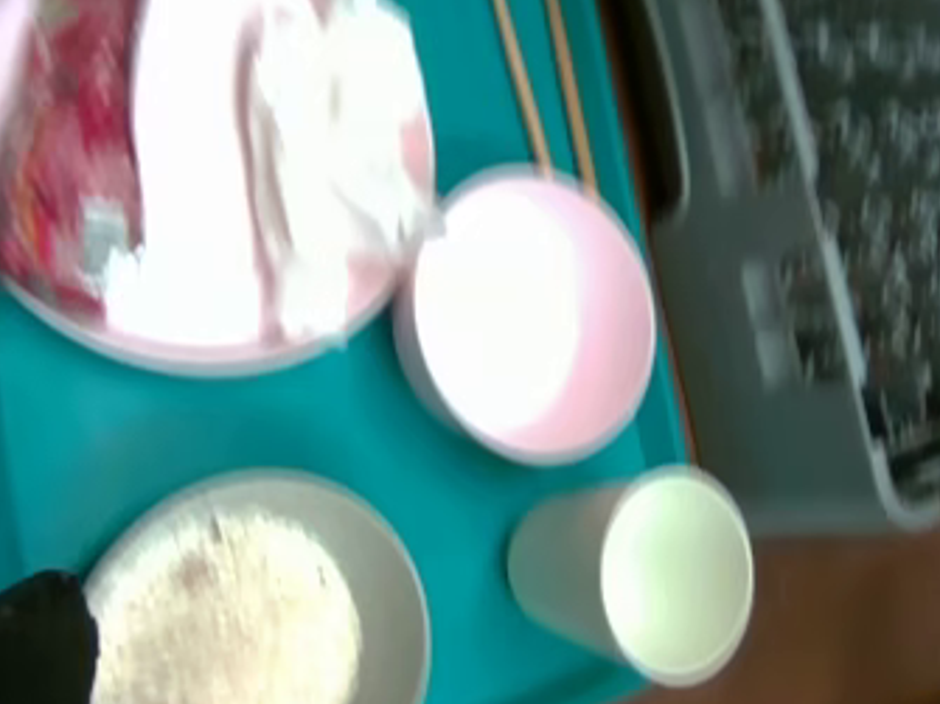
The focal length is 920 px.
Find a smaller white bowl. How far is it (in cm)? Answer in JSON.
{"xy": [523, 298], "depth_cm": 42.0}
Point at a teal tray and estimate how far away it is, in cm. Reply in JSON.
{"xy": [82, 436], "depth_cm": 32.0}
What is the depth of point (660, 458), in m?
0.450
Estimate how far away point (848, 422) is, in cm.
40.5
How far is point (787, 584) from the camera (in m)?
0.493
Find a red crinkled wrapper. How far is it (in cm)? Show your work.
Position in the image: (68, 183)
Edge pixels: (11, 133), (131, 134)
Apparent span = sqrt((131 - 11)**2 + (134 - 133)**2) = 120 px
Actual span ~ 4.1 cm
Depth = focal length * actual span / apparent span = 920 * 4.1 / 120 = 31.4 cm
